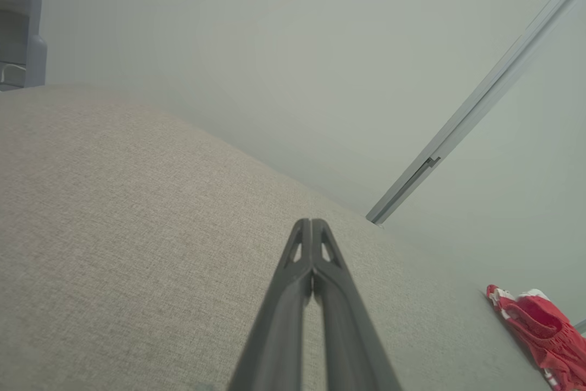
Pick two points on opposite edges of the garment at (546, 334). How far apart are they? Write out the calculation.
Real span ≈ 7.6 cm
Opposite edges: (527, 348), (568, 319)
Span in pixels = √((568 - 527)² + (348 - 319)²) = 50 px
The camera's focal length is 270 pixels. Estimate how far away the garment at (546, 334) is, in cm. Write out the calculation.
Distance from the camera = focal length × real span / span in pixels = 270 × 7.6 / 50 = 41.0 cm
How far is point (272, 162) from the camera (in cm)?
72.5
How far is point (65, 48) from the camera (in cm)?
59.2
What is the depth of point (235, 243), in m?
0.256
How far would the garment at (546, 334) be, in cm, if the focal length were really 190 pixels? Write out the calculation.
Distance from the camera = focal length × real span / span in pixels = 190 × 7.6 / 50 = 28.9 cm
